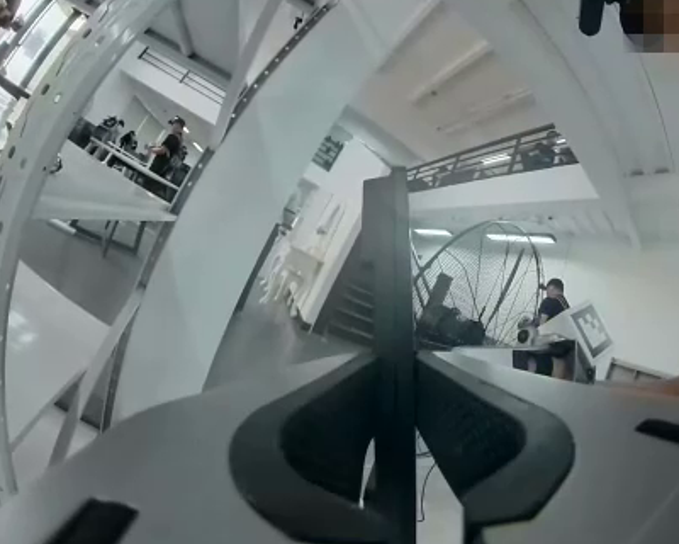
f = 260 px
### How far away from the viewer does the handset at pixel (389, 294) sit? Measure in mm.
Its depth is about 107 mm.

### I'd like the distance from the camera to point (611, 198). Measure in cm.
145.3 cm.

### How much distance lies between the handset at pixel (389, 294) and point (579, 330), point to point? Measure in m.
0.253 m or so.

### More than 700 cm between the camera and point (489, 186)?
no

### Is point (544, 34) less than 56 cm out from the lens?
no

